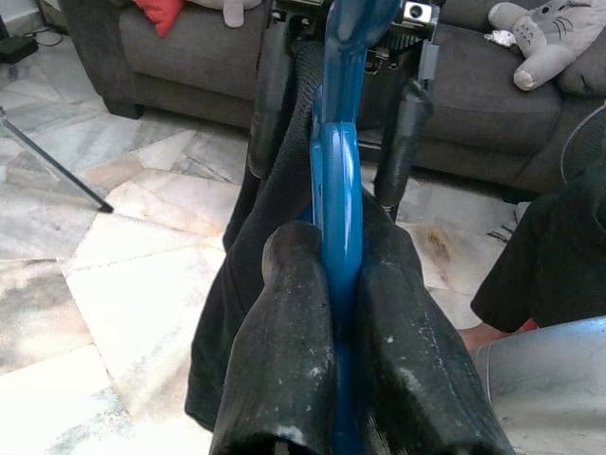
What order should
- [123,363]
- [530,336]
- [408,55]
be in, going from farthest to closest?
1. [123,363]
2. [530,336]
3. [408,55]

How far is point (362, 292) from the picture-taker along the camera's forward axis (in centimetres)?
7.0

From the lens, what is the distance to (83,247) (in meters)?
1.006

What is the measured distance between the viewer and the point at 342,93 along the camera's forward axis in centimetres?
7.6

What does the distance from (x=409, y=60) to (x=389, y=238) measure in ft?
0.421

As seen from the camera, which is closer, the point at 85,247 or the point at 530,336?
the point at 530,336

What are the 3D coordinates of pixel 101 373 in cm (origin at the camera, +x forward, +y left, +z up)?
(79.3, 42.4, -30.5)

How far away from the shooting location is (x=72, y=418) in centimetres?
73.0

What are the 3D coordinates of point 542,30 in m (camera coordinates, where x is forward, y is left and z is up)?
(1.110, -0.708, 0.586)

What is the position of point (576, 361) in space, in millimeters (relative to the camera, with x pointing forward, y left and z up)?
(272, -198, -96)

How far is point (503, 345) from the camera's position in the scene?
0.333 metres

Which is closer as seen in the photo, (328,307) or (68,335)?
(328,307)

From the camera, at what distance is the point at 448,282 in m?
1.070

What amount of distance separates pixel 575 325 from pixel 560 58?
1069mm

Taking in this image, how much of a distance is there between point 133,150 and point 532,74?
1.282m

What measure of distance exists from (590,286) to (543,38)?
0.889 m

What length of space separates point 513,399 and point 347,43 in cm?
32.3

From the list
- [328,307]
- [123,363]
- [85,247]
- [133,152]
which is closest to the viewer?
[328,307]

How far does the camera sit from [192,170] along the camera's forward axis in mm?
1282

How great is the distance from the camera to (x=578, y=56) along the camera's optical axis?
3.467 ft

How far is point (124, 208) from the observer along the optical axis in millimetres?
1125

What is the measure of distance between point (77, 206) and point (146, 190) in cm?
19.8

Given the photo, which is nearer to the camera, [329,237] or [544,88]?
[329,237]
